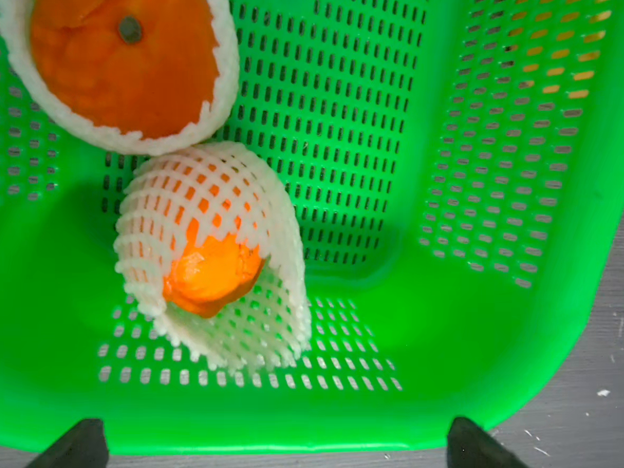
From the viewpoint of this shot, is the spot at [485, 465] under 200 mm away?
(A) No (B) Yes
(B) Yes
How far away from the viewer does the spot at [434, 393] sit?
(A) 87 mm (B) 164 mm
(B) 164 mm
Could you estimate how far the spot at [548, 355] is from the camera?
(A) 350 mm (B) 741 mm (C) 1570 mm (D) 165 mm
(D) 165 mm
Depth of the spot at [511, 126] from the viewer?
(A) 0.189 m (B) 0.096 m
(A) 0.189 m
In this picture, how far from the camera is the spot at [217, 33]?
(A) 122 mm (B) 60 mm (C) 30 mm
(A) 122 mm
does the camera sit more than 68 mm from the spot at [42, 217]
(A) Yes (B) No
(A) Yes
